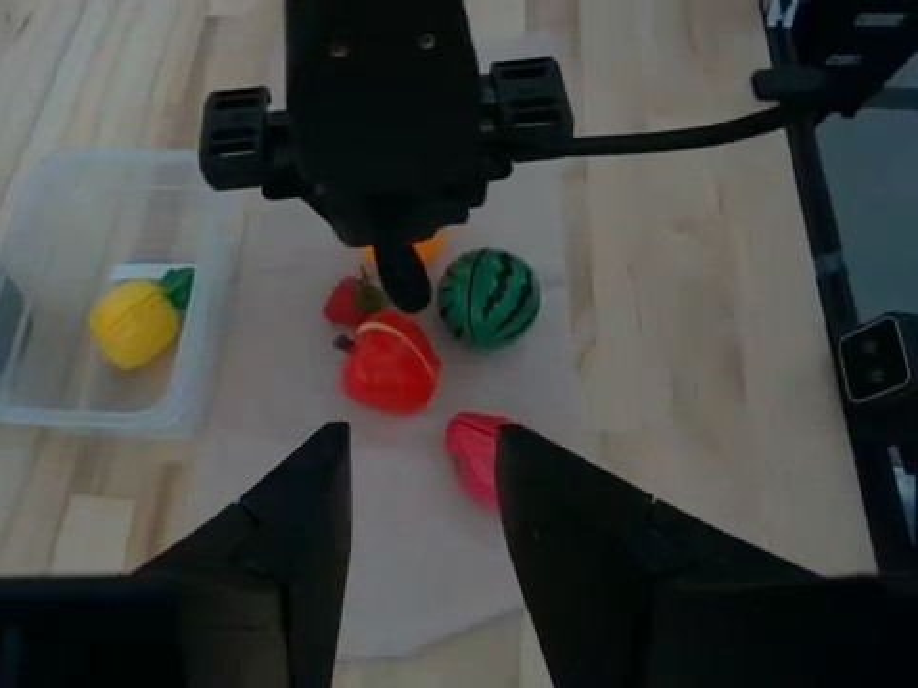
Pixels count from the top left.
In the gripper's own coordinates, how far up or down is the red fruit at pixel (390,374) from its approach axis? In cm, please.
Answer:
8.1 centimeters down
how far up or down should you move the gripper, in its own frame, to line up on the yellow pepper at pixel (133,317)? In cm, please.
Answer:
5.4 centimeters down
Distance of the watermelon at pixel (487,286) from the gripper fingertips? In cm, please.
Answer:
26.4 centimeters
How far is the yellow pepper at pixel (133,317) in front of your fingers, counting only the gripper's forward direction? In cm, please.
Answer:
26.4 centimeters
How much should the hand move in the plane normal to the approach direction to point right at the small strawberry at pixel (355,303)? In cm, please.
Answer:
2.1 centimeters left and 5.3 centimeters down
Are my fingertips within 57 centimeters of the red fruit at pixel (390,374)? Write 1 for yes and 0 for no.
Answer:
1
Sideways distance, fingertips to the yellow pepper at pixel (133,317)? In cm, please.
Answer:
15.6 centimeters left
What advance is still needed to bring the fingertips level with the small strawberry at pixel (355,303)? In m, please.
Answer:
0.288 meters
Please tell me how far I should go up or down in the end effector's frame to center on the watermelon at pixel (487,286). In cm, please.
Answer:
3.3 centimeters down
